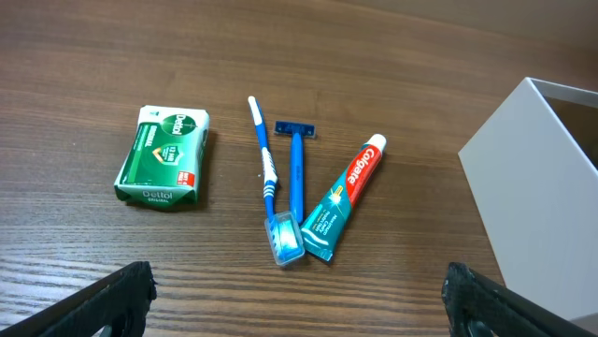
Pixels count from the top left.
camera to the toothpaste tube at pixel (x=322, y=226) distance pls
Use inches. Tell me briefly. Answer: Around 9.3 inches.
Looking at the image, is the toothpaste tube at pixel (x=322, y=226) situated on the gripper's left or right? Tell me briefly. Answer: right
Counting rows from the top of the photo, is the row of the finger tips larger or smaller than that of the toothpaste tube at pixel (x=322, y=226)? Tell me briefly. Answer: The row number is larger for the finger tips.
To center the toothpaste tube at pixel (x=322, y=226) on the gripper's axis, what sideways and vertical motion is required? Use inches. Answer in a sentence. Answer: Move the gripper 0.7 inches to the right and 2.8 inches down.
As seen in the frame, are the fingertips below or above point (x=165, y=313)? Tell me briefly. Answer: The fingertips appear above point (x=165, y=313) in the frame.
